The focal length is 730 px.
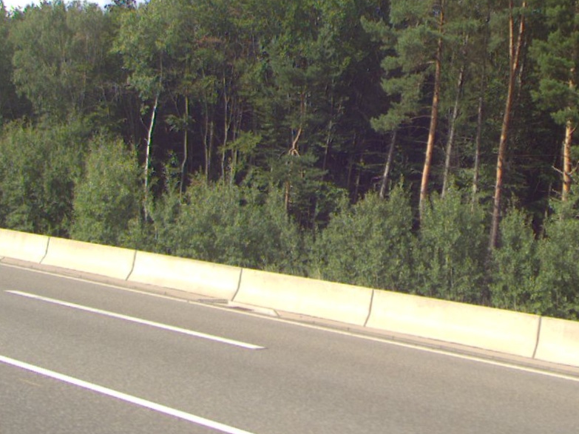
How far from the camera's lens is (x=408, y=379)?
370 inches

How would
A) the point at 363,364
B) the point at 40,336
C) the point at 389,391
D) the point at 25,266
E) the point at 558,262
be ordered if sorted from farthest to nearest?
the point at 558,262 → the point at 25,266 → the point at 363,364 → the point at 40,336 → the point at 389,391

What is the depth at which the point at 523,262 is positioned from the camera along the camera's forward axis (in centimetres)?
3016

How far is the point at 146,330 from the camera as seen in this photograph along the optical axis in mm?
10868

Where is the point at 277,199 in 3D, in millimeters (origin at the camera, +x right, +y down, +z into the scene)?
(-567, -868, 39113)

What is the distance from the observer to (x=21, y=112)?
64952 millimetres

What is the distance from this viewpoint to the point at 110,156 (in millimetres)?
48768

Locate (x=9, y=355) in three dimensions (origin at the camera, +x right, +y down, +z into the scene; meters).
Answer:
(-2.89, 1.40, 7.71)

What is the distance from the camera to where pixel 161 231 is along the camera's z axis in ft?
131

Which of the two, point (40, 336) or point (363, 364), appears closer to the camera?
point (40, 336)

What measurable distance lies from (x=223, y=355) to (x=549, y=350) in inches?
256

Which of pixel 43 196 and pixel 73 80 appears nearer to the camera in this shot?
pixel 43 196

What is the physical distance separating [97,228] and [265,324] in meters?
30.4

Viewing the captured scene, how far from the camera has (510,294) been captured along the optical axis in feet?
96.4

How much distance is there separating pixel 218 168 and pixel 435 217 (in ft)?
108

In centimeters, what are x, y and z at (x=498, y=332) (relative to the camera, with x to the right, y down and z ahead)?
(394, 209, 1343)

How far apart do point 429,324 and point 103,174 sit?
36307 mm

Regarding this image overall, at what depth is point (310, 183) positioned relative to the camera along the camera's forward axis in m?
47.5

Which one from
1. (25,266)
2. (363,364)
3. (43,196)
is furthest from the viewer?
(43,196)

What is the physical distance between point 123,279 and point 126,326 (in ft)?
27.1

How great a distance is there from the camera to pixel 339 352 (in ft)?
36.4

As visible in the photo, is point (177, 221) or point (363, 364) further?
point (177, 221)

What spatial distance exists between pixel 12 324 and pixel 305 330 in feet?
17.7
